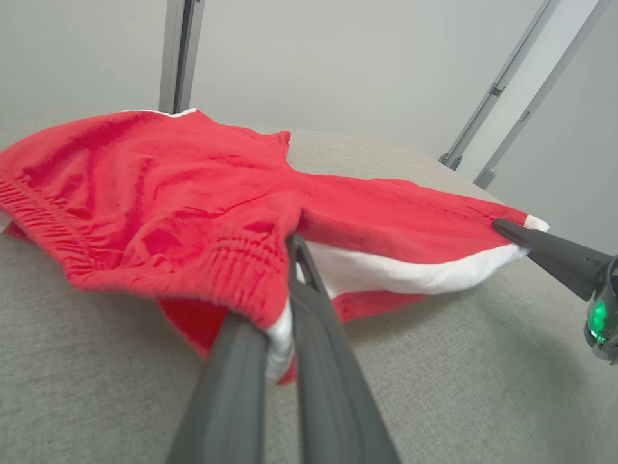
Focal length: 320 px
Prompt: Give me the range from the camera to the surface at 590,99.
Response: That's 93.2 centimetres.

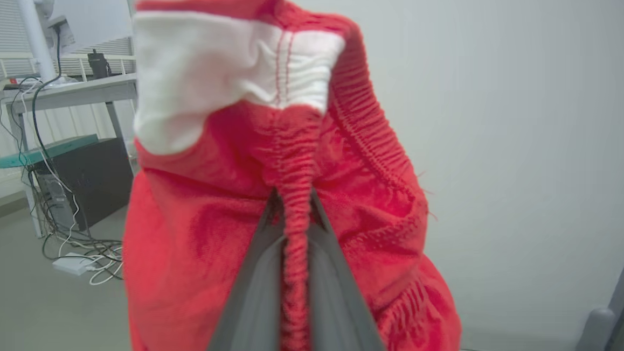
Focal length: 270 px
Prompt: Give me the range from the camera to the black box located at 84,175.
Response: That's 135.4 centimetres.

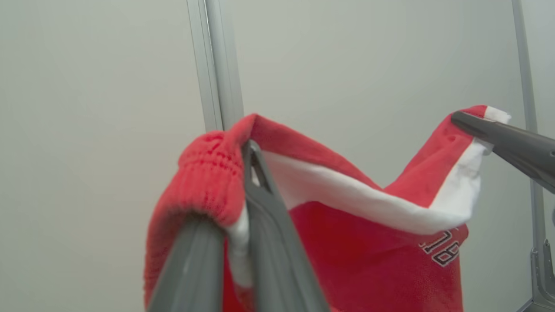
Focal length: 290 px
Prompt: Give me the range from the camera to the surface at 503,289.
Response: That's 84.9 centimetres.

